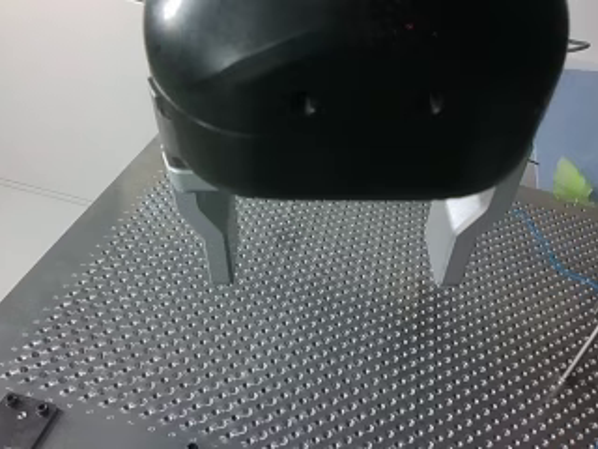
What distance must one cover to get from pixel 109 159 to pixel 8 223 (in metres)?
0.38

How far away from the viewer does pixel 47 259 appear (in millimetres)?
679

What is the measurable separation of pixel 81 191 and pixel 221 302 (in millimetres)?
1306

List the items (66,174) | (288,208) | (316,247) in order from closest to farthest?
1. (316,247)
2. (288,208)
3. (66,174)

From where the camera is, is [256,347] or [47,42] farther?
[47,42]

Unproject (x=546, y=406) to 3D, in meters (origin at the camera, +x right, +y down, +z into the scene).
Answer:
(0.271, 0.200, 0.620)

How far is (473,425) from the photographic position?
0.58 meters

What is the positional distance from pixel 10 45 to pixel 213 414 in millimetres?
1399

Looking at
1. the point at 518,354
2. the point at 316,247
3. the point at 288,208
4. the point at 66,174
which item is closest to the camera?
the point at 518,354

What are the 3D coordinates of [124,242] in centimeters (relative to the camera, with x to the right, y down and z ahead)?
(-22.4, 2.3, 72.5)

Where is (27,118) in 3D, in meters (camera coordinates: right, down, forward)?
(-0.804, -0.312, 1.690)

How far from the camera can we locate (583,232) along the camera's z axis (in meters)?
0.94

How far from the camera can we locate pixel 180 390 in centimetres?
56.0

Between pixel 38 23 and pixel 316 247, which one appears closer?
pixel 316 247

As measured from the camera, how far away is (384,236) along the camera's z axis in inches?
32.76

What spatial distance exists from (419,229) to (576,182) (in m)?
0.38

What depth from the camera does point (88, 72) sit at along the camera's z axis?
1550 mm

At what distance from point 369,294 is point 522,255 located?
278 millimetres

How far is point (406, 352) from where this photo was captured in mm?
653

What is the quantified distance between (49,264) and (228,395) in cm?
27.9

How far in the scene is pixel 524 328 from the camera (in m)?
0.72

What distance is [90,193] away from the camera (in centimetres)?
180.9

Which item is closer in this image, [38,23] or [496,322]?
[496,322]
